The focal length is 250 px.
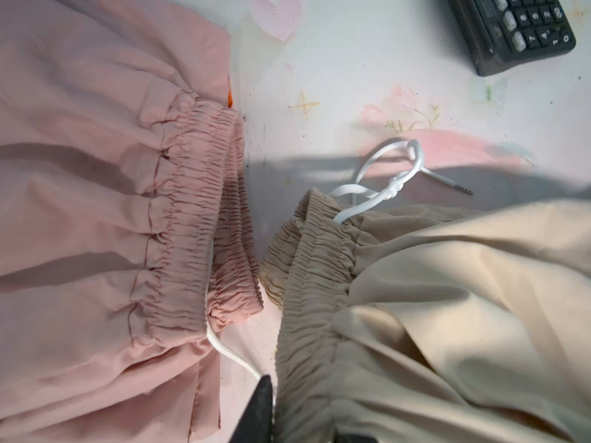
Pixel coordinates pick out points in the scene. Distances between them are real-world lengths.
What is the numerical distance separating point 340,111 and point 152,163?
0.176 m

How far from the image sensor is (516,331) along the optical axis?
146 millimetres

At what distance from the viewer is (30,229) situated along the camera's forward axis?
0.137m

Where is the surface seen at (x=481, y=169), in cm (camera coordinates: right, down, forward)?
(18.7, -4.8, 24.9)

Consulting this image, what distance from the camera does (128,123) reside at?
151 mm

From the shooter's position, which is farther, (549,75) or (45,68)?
(549,75)

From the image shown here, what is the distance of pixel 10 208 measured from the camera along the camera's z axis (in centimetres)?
13.3

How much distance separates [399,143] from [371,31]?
116 mm

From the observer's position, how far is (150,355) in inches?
5.65

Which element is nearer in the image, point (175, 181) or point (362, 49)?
point (175, 181)

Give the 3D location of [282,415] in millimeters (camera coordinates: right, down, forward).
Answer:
(-4, 60, 78)

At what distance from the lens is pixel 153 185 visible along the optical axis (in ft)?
0.496

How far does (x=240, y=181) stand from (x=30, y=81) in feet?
0.401

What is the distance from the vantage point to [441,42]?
271 millimetres

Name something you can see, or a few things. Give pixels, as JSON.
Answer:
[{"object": "white drawstring", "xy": [387, 179]}]

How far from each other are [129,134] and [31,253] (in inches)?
3.08

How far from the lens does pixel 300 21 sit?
266 mm

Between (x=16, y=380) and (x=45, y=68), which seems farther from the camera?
(x=45, y=68)
